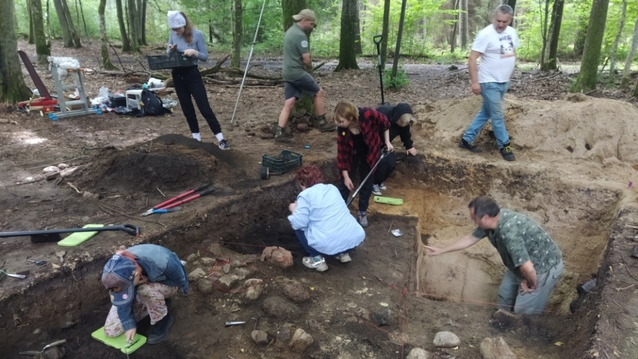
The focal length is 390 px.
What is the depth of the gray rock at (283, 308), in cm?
332.8
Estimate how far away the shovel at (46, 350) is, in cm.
285.7
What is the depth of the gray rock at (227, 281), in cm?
362.3
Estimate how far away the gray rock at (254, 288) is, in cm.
353.5
